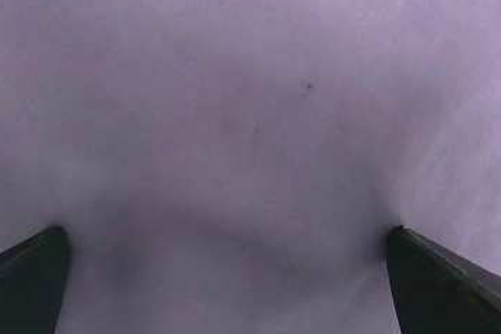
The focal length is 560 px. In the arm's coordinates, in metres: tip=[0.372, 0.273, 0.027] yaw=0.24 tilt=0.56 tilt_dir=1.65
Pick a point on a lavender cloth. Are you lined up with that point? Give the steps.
Lavender cloth: pixel (229, 53)
Going straight down, the gripper lands at: (225, 242)
Gap right in the image ≈ 0.001 m
Gap up in the image ≈ 0.050 m
Image right, in the arm's axes = (cos(yaw), sin(yaw)) = (cos(0.24), sin(0.24)) = (0.971, 0.238)
Image up, in the arm's axes = (-sin(yaw), cos(yaw)) = (-0.238, 0.971)
Move = gap right × image right + gap up × image up = 0.001 × (0.971, 0.238) + 0.050 × (-0.238, 0.971) = (-0.011, 0.049) m
New position = tip + move = (0.372, 0.273) + (-0.011, 0.049) = (0.361, 0.322) m
Distance to move = √((-0.011)² + 0.049²) = 0.050 m
Lined up (within 0.02 m)? 0.050 ≥ 0.02, so no
